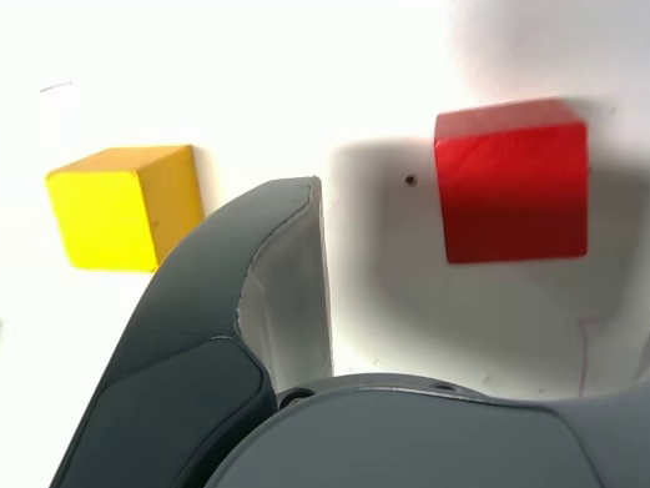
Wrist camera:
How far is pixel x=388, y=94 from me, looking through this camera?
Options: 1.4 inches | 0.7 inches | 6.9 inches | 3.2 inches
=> 6.9 inches
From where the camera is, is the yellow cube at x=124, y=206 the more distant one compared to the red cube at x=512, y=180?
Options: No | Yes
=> Yes
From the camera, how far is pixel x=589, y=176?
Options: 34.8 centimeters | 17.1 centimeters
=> 17.1 centimeters
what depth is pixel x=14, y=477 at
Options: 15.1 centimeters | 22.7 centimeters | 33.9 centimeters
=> 33.9 centimeters
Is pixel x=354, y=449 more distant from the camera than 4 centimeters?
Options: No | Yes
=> Yes
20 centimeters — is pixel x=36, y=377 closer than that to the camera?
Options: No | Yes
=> No
